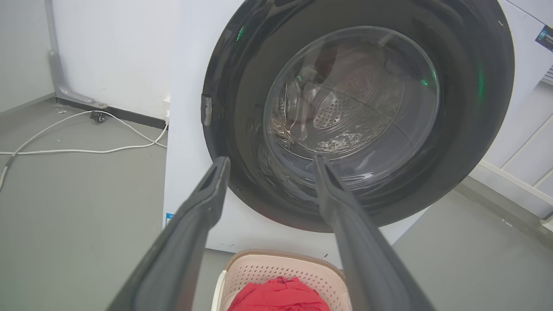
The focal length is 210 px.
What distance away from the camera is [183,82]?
353mm

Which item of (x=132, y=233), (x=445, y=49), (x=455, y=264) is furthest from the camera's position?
(x=455, y=264)

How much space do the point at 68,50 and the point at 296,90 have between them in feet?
3.591

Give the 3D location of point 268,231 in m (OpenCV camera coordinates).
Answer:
(-0.020, 0.222, 0.564)

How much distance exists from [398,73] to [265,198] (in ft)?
1.134

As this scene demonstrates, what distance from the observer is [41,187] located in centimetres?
64.1

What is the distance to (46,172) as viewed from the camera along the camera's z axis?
68.9 cm

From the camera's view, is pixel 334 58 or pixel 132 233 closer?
pixel 334 58

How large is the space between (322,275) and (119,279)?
19.93 inches

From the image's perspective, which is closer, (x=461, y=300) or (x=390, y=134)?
(x=390, y=134)

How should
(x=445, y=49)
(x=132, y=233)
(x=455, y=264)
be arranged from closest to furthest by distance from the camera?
(x=445, y=49) < (x=132, y=233) < (x=455, y=264)

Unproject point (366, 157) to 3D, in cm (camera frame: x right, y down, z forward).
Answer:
(20.3, 2.2, 47.6)

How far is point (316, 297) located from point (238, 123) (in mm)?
457

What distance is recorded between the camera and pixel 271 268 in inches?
20.86

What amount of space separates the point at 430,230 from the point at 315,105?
0.986 meters

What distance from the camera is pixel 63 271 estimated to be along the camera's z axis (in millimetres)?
480

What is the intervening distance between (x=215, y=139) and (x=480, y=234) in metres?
1.458

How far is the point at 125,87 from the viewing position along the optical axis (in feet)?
3.208

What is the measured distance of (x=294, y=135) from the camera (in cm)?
45.8

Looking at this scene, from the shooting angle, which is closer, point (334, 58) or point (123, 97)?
point (334, 58)

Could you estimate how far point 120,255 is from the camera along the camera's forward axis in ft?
1.797

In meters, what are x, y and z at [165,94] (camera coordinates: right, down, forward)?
(-0.520, -0.251, 0.995)

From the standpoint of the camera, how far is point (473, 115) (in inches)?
13.87
